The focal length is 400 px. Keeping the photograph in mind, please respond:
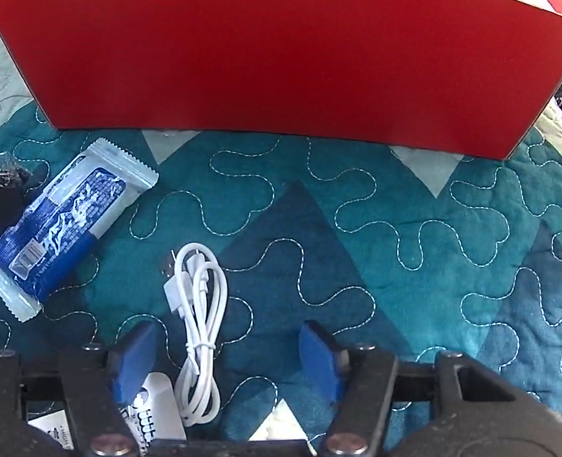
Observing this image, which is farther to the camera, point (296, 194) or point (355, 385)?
point (296, 194)

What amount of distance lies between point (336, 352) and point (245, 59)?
119 millimetres

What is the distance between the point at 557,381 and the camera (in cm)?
14.7

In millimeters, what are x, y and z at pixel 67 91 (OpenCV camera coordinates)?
(-104, -69, 171)

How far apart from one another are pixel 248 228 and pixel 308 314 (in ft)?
0.153

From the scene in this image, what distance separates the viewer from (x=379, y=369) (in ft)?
0.269

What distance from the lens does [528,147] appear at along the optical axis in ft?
0.691

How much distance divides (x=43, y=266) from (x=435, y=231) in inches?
6.96

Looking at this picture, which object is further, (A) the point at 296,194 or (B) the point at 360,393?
(A) the point at 296,194

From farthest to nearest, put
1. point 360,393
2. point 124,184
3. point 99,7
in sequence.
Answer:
point 124,184 > point 99,7 > point 360,393

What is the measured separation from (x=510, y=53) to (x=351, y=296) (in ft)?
0.406

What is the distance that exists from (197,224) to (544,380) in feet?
0.591

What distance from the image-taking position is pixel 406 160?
19.9cm

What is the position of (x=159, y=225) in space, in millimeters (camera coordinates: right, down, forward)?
(-55, -2, 177)

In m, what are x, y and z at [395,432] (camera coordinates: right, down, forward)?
(0.047, 0.078, 0.138)

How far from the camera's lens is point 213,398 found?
139mm

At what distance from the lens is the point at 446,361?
3.28 inches

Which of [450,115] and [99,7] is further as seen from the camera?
[450,115]

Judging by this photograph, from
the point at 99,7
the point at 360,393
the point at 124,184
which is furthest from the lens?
the point at 124,184

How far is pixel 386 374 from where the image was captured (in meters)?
0.080

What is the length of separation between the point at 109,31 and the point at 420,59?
12.6 centimetres

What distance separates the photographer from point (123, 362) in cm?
8.4

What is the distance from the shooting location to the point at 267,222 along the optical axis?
17.9 centimetres
